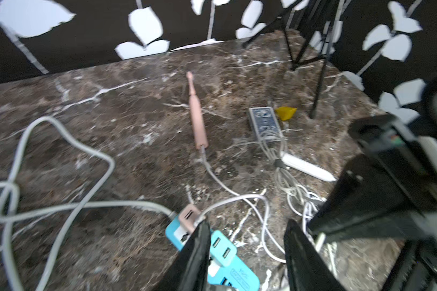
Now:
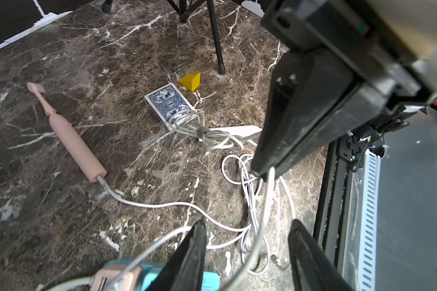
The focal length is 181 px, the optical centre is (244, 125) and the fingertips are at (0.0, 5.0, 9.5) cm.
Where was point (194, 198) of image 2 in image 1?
[257, 203]
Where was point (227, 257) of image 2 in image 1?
[267, 275]
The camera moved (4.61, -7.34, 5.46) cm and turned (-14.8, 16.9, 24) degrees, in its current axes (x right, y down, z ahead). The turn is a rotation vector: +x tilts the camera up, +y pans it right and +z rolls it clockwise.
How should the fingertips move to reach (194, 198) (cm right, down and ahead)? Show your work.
Same point in image 1: (257, 203)
Lens distortion: small
With the camera's turn undone = (257, 203) rotated by (14.8, -16.9, -24) degrees = (225, 153)
Parallax in y = 153 - 198 = -45 px
Pixels from centre = 153 - 125 = 28 px
Depth = (focal length * move down - pixels from centre * move ahead) / parallax = (181 * (-7.34) - 28 * 5.46) / (-45) = (-1328.54 - 152.88) / (-45) = -1481.42 / (-45) = 32.9 cm
Right of the camera ~ -9.1 cm
Down from the camera ~ 12.5 cm
From the fingertips = (right, down, depth) - fingertips = (-9.1, 12.5, 32.9) - (0.0, 5.0, 9.5) = (-9.1, 7.5, 23.4) cm
Would the fingertips close on that exact spot? no
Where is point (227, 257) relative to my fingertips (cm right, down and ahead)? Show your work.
Same point in image 1: (267, 275)
Lens distortion: small
With the camera's turn undone = (267, 275) rotated by (14.8, -16.9, -24) degrees = (256, 199)
Parallax in y = 199 - 257 = -58 px
Pixels from centre = 199 - 125 = 74 px
Depth = (focal length * move down - pixels from centre * move ahead) / parallax = (181 * (-7.34) - 74 * 5.46) / (-58) = (-1328.54 - 404.04) / (-58) = -1732.58 / (-58) = 29.9 cm
Right of the camera ~ -2.8 cm
Down from the camera ~ 20.6 cm
From the fingertips = (right, down, depth) - fingertips = (-2.8, 20.6, 29.9) - (0.0, 5.0, 9.5) = (-2.8, 15.6, 20.4) cm
Would the fingertips close on that exact spot? no
